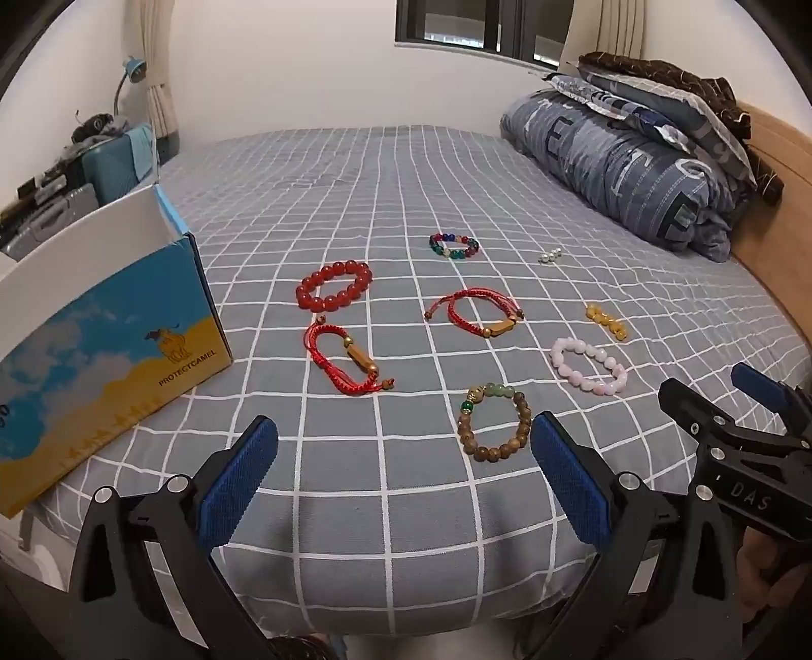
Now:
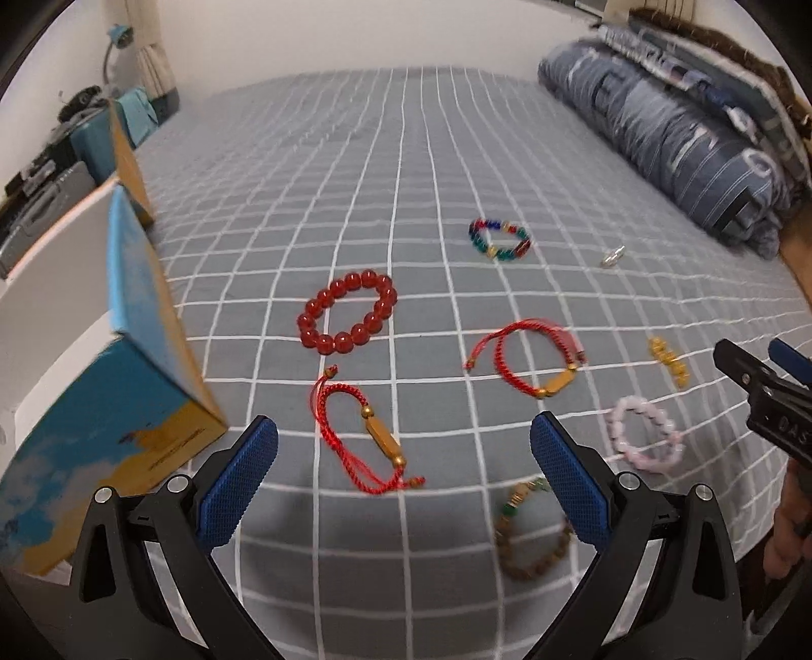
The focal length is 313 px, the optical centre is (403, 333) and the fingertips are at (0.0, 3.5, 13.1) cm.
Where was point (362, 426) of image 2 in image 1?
[344, 352]
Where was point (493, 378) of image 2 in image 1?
[447, 325]
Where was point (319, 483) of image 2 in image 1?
[307, 389]
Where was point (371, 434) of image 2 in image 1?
[351, 356]
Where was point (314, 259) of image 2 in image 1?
[308, 257]
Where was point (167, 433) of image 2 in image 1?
[186, 344]
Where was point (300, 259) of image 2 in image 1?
[296, 257]
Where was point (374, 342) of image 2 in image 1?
[354, 305]
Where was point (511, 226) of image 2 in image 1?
[463, 238]
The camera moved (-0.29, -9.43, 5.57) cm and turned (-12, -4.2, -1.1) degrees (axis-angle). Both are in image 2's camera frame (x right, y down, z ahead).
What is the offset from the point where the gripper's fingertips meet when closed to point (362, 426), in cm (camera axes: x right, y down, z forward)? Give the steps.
Match in image 1: (344, 352)
Lens distortion: small
With the camera's turn undone = (344, 352) rotated by (12, 4.2, 1.1) degrees = (367, 285)
Disparity in y = 285 − 426 = -141 px
Pixels from centre = 285 − 333 = -48 px
Depth = (focal length × move down − pixels from centre × move ahead) / disparity = (313 × (-9.43) − (-48) × 5.57) / (-141) = (-2951.59 − (-267.36)) / (-141) = -2684.23 / (-141) = 19.0 cm
Right of the camera ≈ -2.6 cm
Down from the camera ≈ 5.9 cm
From the fingertips = (right, down, depth) − fingertips = (-2.6, 5.9, 19.0) − (0.0, 3.5, 13.1) = (-2.6, 2.4, 5.9) cm
Between the fingers? no
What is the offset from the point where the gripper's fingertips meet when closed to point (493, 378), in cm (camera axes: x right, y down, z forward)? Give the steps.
Match in image 1: (447, 325)
Lens distortion: small
With the camera's turn undone = (447, 325) rotated by (12, 4.2, 1.1) degrees = (473, 259)
Disparity in y = 259 − 378 = -119 px
Pixels from centre = 259 − 333 = -74 px
Depth = (focal length × move down − pixels from centre × move ahead) / disparity = (313 × (-9.43) − (-74) × 5.57) / (-119) = (-2951.59 − (-412.18)) / (-119) = -2539.41 / (-119) = 21.3 cm
Right of the camera ≈ 6.3 cm
Down from the camera ≈ 3.2 cm
From the fingertips = (right, down, depth) − fingertips = (6.3, 3.2, 21.3) − (0.0, 3.5, 13.1) = (6.3, -0.3, 8.2) cm
Between the fingers? no
